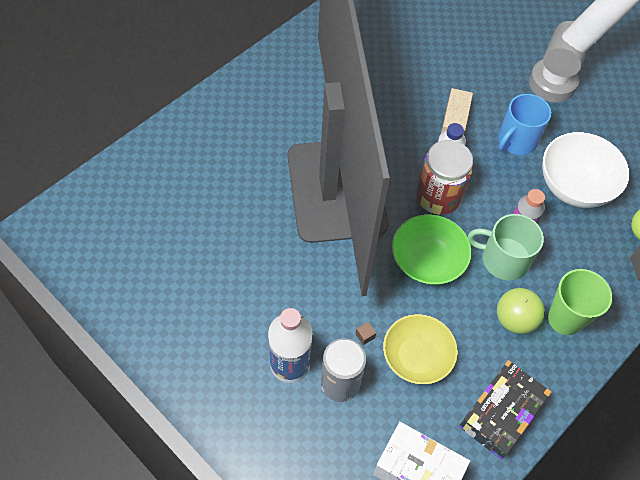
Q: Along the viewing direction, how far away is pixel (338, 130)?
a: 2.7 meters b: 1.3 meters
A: b
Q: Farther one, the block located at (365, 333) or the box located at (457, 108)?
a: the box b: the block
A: a
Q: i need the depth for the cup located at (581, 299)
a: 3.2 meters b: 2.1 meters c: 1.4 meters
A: c
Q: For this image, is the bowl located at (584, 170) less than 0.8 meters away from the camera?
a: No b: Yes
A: a
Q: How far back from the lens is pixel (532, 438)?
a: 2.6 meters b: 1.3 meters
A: b
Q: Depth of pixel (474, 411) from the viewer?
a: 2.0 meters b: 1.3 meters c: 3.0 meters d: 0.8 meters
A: b
